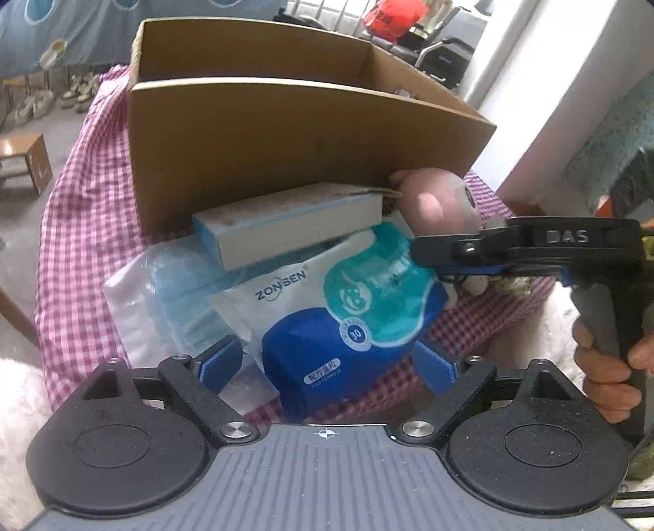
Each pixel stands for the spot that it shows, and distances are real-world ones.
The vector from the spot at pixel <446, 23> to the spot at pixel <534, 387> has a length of 75.0 in.
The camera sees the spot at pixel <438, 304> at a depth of 7.5 in.
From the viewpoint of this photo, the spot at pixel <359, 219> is 7.5 in away.
